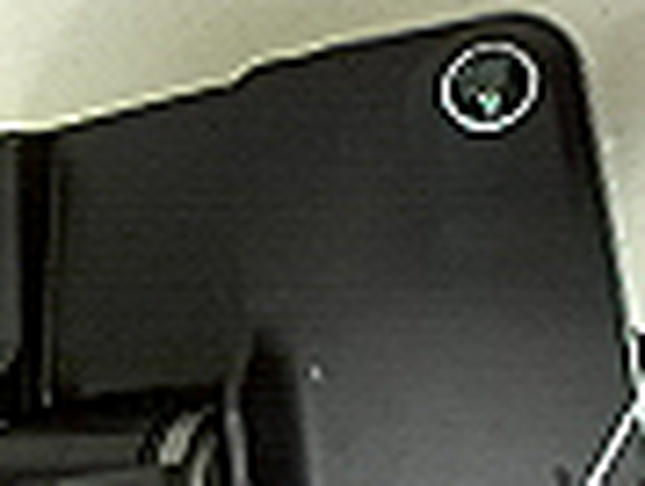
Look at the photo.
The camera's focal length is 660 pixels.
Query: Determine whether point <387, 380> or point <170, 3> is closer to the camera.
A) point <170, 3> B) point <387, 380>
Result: B
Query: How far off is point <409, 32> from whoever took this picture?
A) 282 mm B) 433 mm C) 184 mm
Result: B
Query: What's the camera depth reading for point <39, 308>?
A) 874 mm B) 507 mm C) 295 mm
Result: B
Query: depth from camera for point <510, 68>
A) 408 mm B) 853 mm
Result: A
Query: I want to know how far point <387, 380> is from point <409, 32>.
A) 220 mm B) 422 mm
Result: A
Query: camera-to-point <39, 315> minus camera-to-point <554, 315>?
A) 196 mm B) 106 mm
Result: B
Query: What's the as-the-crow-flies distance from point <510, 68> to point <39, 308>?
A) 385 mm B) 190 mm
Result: A
